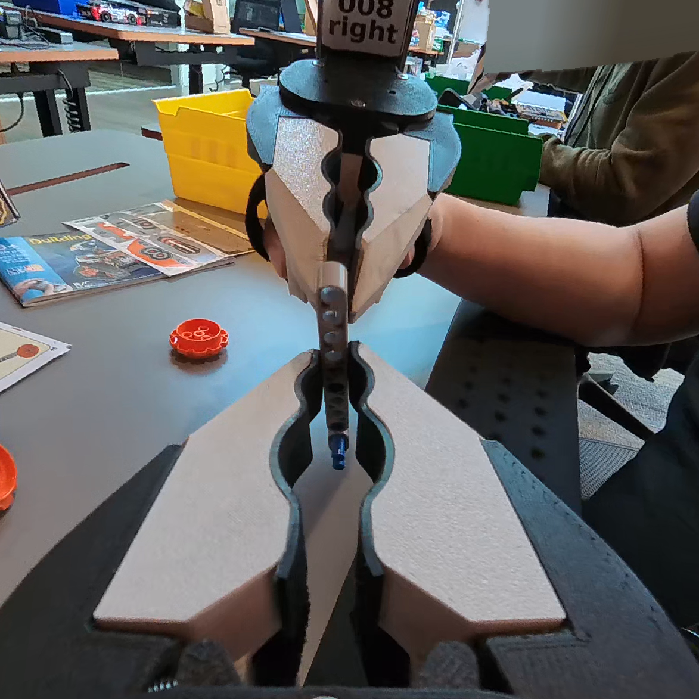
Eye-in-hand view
How far off is the loose orange wheel seen at (199,338) from pixel (499,634)?
30 cm
How far off is the grey holed beam seen at (332,326) from the grey table seen at (115,416)?
20 cm
How far off is the green bin seen at (491,162) from the blue pin seen at (337,456)?
75 cm
How far off is pixel (109,482) from pixel (631,404)?
172 cm
How far off is pixel (75,37) from pixel (65,636)?
289 cm
How far off is pixel (593,129) from pixel (291,75)?
100 cm
